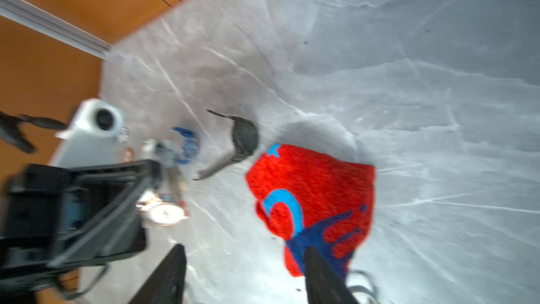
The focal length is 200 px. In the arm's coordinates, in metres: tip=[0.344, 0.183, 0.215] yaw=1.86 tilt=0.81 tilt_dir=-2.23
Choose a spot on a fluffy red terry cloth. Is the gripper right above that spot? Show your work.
Fluffy red terry cloth: pixel (312, 191)
Where the gripper would land: (315, 217)
Error right in the picture ≈ -0.004 m
Error up in the picture ≈ 0.023 m
Picture right, in the arm's axes = (cos(yaw), sin(yaw)) = (cos(1.86), sin(1.86)) = (-0.285, 0.958)
Picture up, in the arm's axes = (-sin(yaw), cos(yaw)) = (-0.958, -0.285)
Move = error right × picture right + error up × picture up = -0.004 × (-0.285, 0.958) + 0.023 × (-0.958, -0.285) = (-0.021, -0.010) m
New position = tip + move = (0.344, 0.183) + (-0.021, -0.010) = (0.323, 0.173) m
Distance to move = √((-0.021)² + (-0.010)²) = 0.023 m
Lined up (within 0.02 m)? 0.023 ≥ 0.02, so no
